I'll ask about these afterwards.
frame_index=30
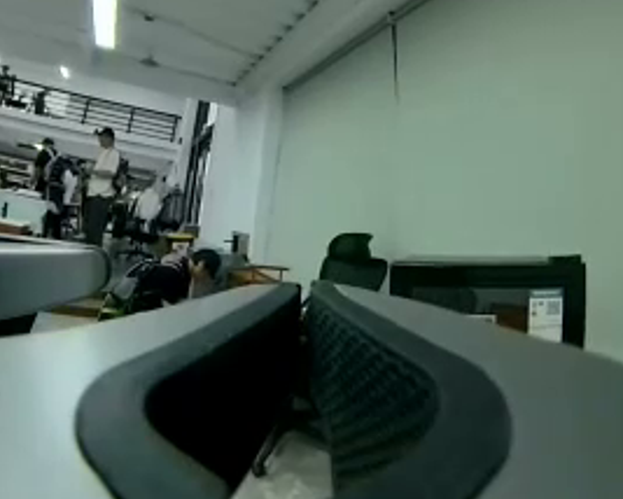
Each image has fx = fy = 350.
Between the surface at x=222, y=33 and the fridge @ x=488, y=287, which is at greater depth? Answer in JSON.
{"estimate": "surface at x=222, y=33"}
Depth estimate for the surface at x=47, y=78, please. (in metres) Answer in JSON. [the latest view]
{"estimate_m": 3.96}
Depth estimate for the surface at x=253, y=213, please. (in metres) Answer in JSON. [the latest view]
{"estimate_m": 3.63}
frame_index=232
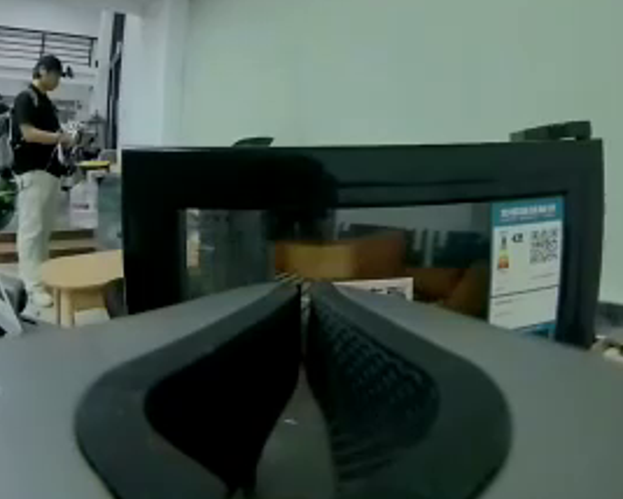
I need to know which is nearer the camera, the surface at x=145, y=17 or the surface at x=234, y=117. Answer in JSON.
{"estimate": "surface at x=234, y=117"}
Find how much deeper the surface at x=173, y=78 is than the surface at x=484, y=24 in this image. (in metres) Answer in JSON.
{"estimate_m": 1.90}
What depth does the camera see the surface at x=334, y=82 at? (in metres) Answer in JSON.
{"estimate_m": 1.41}
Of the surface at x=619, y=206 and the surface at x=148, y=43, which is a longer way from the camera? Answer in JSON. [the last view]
{"estimate": "surface at x=148, y=43"}
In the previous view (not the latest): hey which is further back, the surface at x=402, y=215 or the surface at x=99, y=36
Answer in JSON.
{"estimate": "surface at x=99, y=36"}
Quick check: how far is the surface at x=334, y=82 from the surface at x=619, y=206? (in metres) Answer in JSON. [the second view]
{"estimate_m": 1.16}
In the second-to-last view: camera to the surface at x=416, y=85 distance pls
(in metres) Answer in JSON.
{"estimate_m": 1.89}
